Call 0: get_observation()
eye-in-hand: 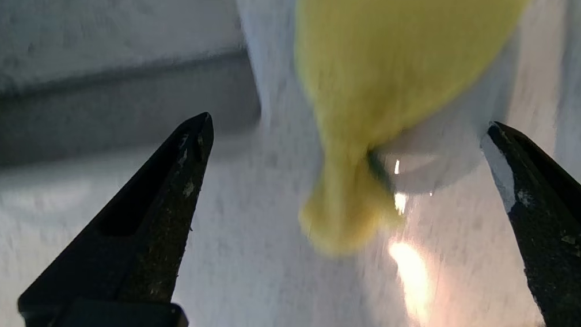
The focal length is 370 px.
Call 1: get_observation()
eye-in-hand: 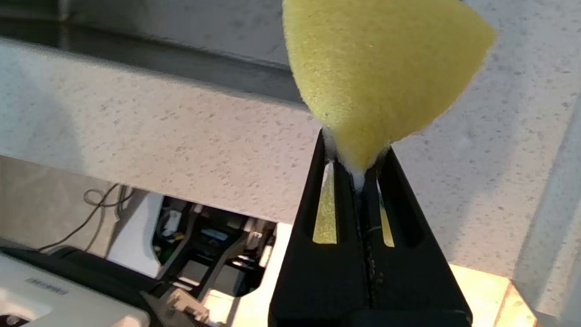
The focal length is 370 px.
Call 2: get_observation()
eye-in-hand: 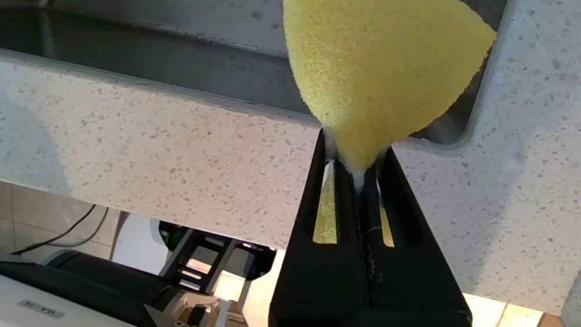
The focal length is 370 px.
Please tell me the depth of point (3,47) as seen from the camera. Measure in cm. Around 28.5 cm.
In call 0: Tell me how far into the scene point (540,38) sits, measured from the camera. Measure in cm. Around 10.7 cm.
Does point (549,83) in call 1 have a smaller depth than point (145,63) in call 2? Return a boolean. True
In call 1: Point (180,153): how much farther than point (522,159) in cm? Around 5.1 cm.
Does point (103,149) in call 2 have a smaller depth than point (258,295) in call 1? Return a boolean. True
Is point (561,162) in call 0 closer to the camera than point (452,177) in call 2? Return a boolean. True
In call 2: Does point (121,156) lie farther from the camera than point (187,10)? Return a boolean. False
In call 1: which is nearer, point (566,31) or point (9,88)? Point (566,31).
